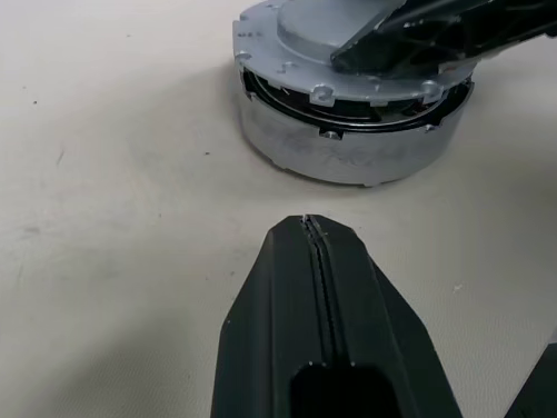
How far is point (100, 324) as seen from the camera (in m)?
0.120

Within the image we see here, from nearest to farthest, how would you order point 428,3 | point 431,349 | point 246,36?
point 431,349, point 428,3, point 246,36

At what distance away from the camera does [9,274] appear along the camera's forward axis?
0.425 feet

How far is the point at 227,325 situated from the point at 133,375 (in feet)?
0.187

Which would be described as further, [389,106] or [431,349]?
[389,106]

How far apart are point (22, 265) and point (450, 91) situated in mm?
148

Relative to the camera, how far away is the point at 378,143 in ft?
0.476

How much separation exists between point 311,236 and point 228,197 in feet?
0.257

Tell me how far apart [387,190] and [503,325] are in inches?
2.30

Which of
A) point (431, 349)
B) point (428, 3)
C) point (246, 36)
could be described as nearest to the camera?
point (431, 349)

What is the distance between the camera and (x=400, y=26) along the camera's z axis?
11.6cm

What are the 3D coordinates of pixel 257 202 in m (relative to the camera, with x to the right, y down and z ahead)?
(-0.007, -0.002, 0.156)

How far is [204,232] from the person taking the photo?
0.476 feet

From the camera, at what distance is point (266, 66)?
0.142m

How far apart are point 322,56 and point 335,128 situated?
2.4 cm

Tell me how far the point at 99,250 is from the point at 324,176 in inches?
3.14

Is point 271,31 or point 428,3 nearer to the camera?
point 428,3

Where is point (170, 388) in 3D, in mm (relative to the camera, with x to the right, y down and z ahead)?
(-27, 44, 109)

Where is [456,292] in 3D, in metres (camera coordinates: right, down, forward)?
(0.055, 0.026, 0.137)

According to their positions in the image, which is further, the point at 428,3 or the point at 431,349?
the point at 428,3

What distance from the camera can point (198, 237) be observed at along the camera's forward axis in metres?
0.144

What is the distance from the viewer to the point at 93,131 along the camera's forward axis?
17.2cm

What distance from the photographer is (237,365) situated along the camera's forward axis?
0.201 ft
